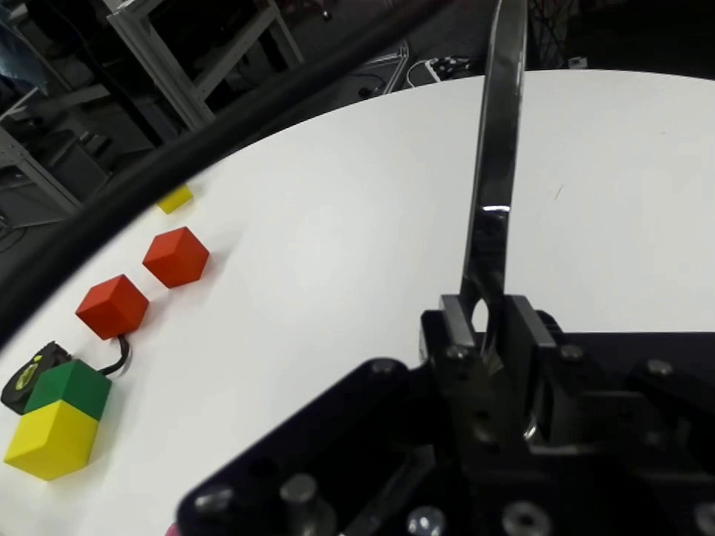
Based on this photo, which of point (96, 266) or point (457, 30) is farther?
point (457, 30)

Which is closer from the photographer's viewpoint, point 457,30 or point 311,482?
point 311,482

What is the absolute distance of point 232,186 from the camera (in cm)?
76.1

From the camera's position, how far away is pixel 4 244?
294.8 cm

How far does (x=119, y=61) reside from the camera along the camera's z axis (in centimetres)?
217.9

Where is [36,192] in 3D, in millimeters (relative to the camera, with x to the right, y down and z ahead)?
(-1646, -389, 2714)

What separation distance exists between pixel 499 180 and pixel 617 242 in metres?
0.31

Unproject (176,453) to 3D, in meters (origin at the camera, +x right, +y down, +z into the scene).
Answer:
(-0.161, 0.166, 0.464)

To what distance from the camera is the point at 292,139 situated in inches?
31.01

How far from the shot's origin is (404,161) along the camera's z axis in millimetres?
623

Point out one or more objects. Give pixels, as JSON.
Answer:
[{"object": "scissors", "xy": [500, 150]}]

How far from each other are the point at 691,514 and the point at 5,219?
356.7 cm

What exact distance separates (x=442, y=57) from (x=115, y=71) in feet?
4.66

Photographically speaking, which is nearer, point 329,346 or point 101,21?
point 329,346

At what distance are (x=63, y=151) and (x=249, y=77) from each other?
41.90 inches

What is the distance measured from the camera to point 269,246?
24.46 inches

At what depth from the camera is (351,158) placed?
67.6 cm

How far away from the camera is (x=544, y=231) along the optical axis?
1.499 feet
